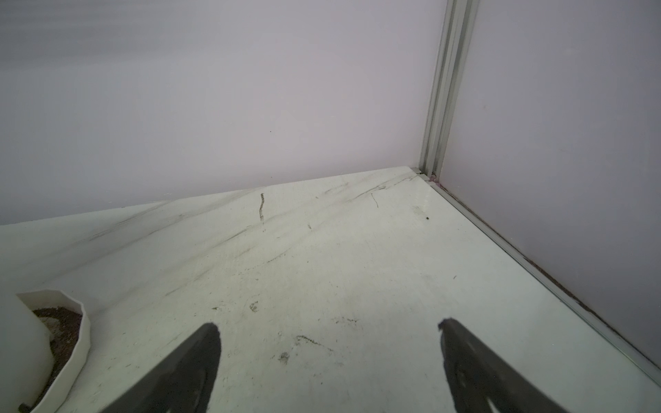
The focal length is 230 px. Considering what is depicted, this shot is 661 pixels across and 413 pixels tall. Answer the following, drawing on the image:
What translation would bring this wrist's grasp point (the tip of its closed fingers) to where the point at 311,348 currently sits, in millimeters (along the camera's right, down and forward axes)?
(-11, 62, 93)

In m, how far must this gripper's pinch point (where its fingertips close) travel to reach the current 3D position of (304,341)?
0.116

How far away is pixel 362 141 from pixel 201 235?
0.973 ft

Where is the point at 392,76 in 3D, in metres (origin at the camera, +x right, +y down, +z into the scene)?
(0.109, -0.190, 0.379)

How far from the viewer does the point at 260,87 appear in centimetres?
34.6

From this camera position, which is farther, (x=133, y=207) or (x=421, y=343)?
(x=133, y=207)

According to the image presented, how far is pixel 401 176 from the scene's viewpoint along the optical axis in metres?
0.410

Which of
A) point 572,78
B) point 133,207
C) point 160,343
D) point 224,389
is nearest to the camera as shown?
point 224,389

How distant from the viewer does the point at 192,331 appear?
0.665 ft

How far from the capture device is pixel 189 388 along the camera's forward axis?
7.6 centimetres

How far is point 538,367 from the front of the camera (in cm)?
17.0

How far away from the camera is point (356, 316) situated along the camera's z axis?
0.682ft

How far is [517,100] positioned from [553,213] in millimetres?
133

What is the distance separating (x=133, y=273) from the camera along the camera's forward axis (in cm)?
25.6

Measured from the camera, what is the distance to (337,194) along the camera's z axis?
37.2 cm

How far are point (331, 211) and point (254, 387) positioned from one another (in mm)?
211

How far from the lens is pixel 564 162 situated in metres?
0.245

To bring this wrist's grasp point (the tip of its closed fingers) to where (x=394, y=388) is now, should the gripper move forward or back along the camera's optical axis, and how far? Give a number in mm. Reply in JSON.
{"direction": "forward", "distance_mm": 70}

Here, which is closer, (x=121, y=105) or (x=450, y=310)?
(x=450, y=310)

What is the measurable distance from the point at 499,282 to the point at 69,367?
0.366m

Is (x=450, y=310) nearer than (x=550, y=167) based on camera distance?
Yes

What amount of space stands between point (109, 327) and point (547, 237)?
465mm

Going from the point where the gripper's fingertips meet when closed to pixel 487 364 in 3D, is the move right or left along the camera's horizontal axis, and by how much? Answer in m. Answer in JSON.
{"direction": "right", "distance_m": 0.048}

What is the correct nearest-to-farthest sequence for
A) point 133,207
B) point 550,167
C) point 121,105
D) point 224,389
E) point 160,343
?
point 224,389
point 160,343
point 550,167
point 121,105
point 133,207

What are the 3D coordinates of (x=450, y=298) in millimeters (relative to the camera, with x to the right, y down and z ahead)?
(118, 87, 218)

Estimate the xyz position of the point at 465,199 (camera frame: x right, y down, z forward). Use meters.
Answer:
(0.237, -0.001, 0.395)

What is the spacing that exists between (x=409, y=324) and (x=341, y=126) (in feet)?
0.987
